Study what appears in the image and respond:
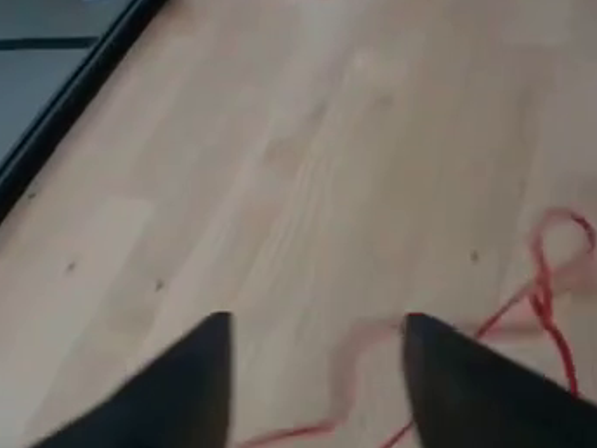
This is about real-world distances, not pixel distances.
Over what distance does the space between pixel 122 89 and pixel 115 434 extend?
1.444ft

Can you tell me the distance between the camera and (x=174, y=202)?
363 millimetres

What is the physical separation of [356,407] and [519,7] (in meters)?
0.284

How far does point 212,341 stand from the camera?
0.089 metres

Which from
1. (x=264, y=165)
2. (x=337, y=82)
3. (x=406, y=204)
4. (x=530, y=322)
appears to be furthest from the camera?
(x=337, y=82)

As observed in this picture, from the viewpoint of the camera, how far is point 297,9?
45.3 centimetres

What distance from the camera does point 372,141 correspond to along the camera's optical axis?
34.6 cm

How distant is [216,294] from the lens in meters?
0.310

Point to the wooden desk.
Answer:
(439, 134)

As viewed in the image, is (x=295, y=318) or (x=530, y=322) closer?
(x=530, y=322)

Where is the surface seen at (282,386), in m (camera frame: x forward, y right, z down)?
(0.267, -0.008, 0.078)

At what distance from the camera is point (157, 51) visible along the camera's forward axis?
1.570ft

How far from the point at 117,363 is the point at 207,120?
0.185m

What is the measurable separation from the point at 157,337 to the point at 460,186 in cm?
18.4

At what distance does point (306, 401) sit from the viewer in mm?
259

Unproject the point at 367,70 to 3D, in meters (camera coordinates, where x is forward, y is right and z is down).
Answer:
(0.386, 0.045, -0.103)

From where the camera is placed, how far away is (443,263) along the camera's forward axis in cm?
28.3

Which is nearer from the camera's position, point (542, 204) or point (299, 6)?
point (542, 204)
